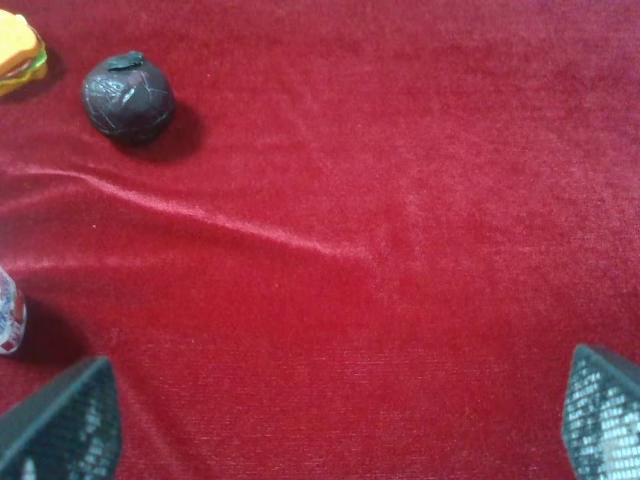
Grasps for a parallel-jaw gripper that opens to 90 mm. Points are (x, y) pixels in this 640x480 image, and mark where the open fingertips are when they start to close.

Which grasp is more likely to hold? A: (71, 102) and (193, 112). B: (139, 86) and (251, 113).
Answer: A

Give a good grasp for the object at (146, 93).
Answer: [[72, 126], [188, 94]]

